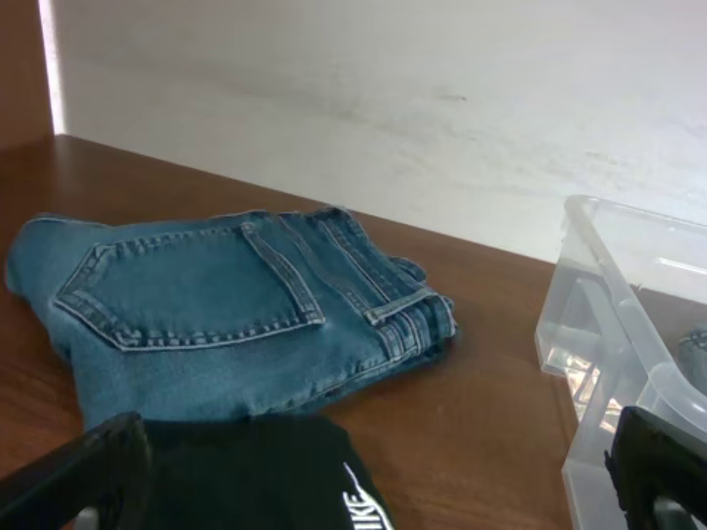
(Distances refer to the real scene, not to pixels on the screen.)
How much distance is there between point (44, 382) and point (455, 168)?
46.6cm

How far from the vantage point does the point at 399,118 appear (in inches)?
22.87

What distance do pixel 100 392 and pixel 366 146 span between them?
0.438 metres

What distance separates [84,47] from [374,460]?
64.6 cm

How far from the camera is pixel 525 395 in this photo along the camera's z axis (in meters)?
0.377

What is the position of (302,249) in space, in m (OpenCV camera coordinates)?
(-0.043, -0.013, 0.412)

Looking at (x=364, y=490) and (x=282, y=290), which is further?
(x=282, y=290)

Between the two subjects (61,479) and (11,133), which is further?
(11,133)

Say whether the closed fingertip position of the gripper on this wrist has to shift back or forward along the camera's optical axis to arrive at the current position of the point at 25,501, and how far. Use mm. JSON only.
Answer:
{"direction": "back", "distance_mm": 29}

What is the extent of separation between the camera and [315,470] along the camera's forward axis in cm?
23.8

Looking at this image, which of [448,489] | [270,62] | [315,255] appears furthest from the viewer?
[270,62]

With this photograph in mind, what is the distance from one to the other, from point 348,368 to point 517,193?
14.77 inches

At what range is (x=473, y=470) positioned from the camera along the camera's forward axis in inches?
11.99

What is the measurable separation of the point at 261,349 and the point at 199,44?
0.464m

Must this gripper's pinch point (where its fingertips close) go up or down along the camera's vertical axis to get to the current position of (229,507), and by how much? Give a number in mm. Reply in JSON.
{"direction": "down", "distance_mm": 71}

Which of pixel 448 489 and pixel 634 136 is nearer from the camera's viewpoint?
pixel 448 489

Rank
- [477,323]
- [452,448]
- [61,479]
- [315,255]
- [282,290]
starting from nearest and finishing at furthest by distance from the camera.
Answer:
[61,479] < [452,448] < [282,290] < [315,255] < [477,323]

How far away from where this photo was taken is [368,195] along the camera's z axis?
636 mm

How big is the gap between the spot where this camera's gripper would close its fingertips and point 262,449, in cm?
16.6

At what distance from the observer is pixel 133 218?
525 millimetres

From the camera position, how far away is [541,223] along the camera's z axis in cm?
59.1

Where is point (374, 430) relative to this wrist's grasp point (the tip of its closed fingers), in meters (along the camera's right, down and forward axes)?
(0.009, 0.078, 0.227)

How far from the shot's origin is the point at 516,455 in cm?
32.1

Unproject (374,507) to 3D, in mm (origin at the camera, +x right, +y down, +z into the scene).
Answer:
(11, 118, 232)

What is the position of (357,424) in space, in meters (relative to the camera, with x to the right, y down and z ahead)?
(0.003, 0.108, 0.323)

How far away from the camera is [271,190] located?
661 mm

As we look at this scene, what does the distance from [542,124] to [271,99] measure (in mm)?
333
